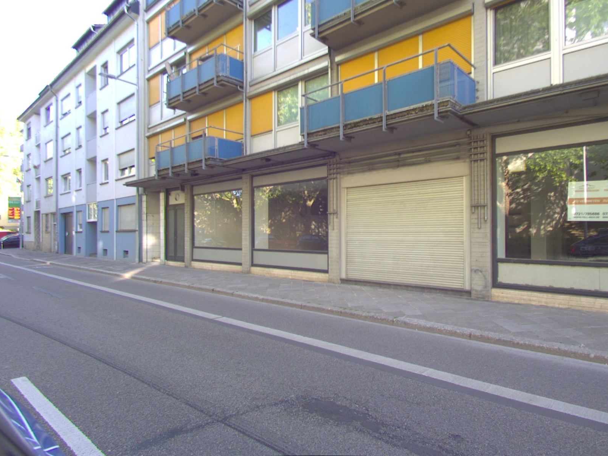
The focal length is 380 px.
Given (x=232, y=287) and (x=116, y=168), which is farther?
(x=116, y=168)

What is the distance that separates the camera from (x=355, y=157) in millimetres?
10106

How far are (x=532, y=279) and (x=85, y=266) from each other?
19308 mm

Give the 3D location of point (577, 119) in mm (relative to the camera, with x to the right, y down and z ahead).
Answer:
(5007, -1934, 6708)

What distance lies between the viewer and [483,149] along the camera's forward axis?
7678mm

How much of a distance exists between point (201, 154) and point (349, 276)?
21.0 ft

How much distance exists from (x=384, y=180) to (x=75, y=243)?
2484cm

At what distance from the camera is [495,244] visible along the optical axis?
25.1 ft

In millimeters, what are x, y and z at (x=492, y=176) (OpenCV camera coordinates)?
(3906, -1037, 7660)

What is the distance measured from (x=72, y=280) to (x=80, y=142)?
52.6 feet

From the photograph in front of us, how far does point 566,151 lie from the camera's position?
716cm

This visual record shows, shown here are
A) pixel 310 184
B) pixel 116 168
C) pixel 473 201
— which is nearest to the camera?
pixel 473 201

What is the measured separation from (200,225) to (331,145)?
862 cm

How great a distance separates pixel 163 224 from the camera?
17551 mm

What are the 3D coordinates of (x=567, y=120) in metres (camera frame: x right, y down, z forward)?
(4.88, -1.93, 6.80)

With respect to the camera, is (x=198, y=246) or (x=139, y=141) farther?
(x=139, y=141)

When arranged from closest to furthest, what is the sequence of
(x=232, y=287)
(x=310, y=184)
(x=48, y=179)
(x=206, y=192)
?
(x=232, y=287) → (x=310, y=184) → (x=206, y=192) → (x=48, y=179)

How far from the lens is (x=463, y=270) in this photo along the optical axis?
26.5 feet

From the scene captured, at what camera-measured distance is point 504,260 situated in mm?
7477

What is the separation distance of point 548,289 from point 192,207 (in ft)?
42.9

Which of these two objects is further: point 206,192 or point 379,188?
point 206,192

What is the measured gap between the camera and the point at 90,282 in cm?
1326

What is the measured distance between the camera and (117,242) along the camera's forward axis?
21.3m
